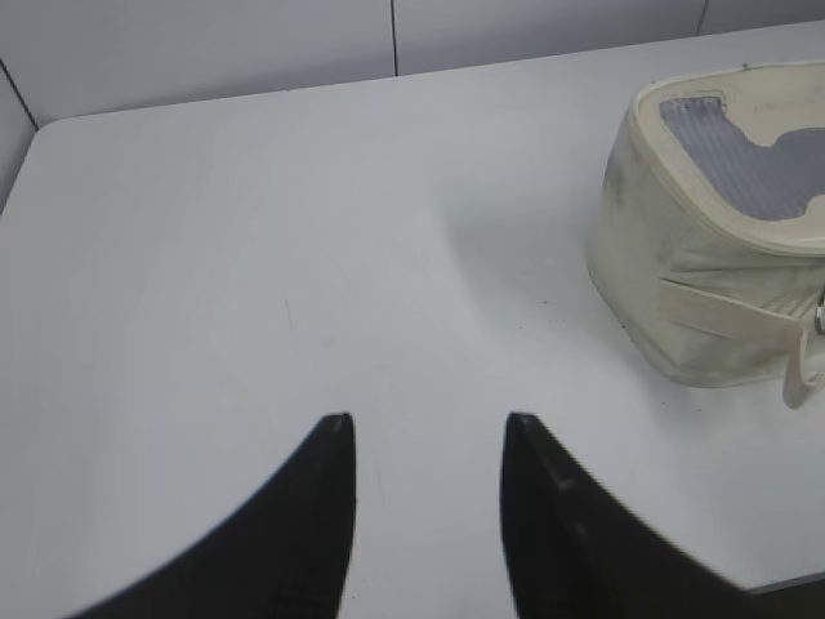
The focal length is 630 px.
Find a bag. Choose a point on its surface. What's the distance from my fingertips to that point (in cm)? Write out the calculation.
Where the fingertips would meet: at (426, 475), depth ≈ 12.0 cm
Bag: at (703, 246), depth ≈ 34.7 cm
Forward = object depth - fingertip depth = 34.7 - 12.0 = 22.7 cm
Right of the fingertips ≈ 15.5 cm
Down from the fingertips ≈ -5.8 cm
Distance = √(forward² + right² + down²) = √(22.7² + 15.5² + (-5.8)²) = 28.1 cm
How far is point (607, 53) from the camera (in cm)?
70.8
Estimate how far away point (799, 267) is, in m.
0.334
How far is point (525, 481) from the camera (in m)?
0.096
